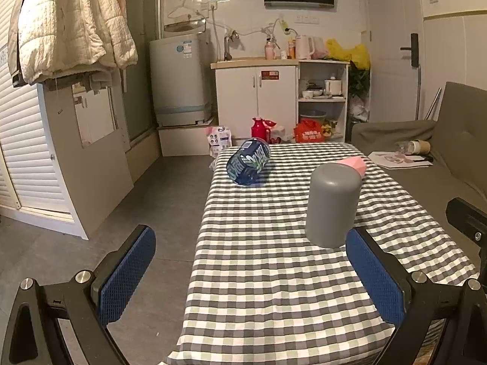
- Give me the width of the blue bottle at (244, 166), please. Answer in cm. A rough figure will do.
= 6
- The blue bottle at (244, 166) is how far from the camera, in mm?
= 456
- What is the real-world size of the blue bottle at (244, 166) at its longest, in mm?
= 111
